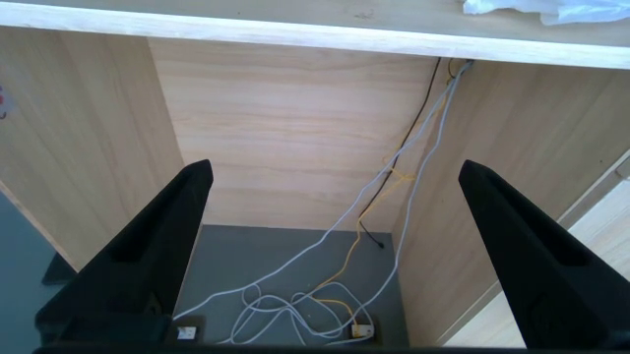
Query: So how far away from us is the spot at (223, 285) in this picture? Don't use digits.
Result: one hundred eighteen centimetres
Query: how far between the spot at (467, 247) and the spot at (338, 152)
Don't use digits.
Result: forty-six centimetres
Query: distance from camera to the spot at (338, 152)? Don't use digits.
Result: one hundred five centimetres
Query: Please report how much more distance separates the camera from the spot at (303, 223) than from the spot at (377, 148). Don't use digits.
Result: twenty-eight centimetres
